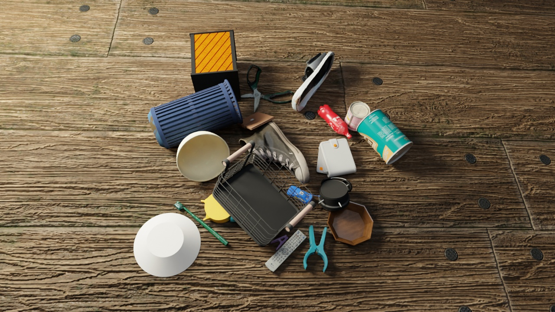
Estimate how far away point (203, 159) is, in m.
1.096
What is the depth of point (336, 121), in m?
1.248
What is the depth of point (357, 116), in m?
1.231
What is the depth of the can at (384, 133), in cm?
122.0
